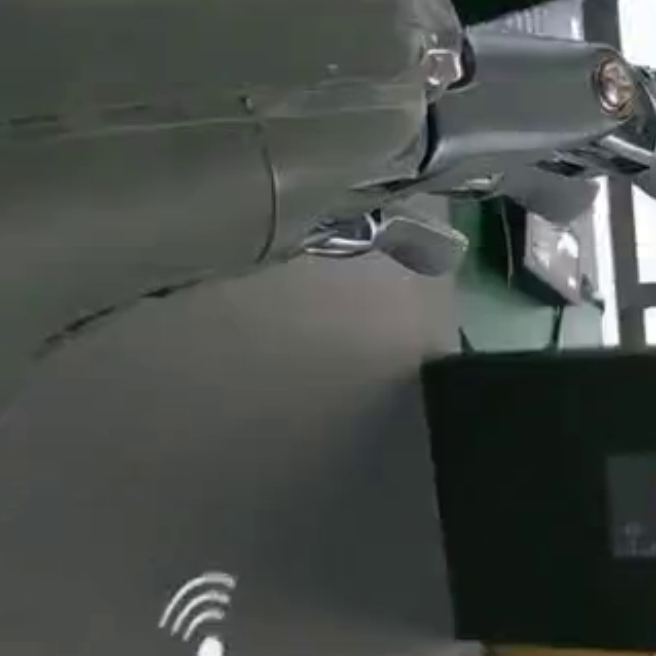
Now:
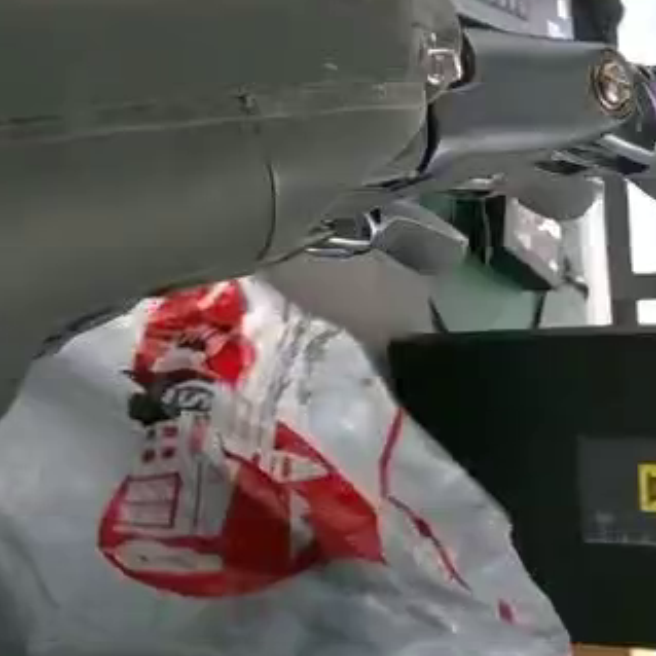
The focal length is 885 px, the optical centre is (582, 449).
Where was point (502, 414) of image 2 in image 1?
[532, 431]
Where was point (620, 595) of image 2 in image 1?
[651, 605]
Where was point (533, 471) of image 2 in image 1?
[562, 486]
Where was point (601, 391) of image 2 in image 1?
[628, 408]
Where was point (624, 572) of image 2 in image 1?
[651, 582]
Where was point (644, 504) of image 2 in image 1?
out of view
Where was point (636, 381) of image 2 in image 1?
out of view
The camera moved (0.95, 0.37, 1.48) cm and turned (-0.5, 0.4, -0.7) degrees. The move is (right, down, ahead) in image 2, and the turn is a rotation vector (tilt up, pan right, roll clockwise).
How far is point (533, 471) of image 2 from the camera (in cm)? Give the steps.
Same point in image 1: (562, 486)
Lens distortion: small
With the camera's turn undone = (562, 486) rotated by (0.5, -0.4, 0.7) degrees = (555, 478)
Disparity in x = 555 - 533 = 22 px
Pixels from centre = 555 - 582 = -27 px
Depth = (focal length × move right - pixels from centre × move ahead) / disparity = (885 × 0.95 - (-27) × 1.48) / 22 = (840.75 - (-39.96)) / 22 = 880.71 / 22 = 40.0 cm
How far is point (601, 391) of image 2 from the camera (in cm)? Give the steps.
Same point in image 1: (628, 408)
Lens distortion: small
With the camera's turn undone = (628, 408) rotated by (0.5, -0.4, 0.7) degrees = (622, 401)
Disparity in x = 622 - 601 = 21 px
Pixels from centre = 622 - 582 = 40 px
Depth = (focal length × move right - pixels from centre × move ahead) / disparity = (885 × 0.95 - 40 × 1.48) / 21 = (840.75 - 59.2) / 21 = 781.55 / 21 = 37.2 cm
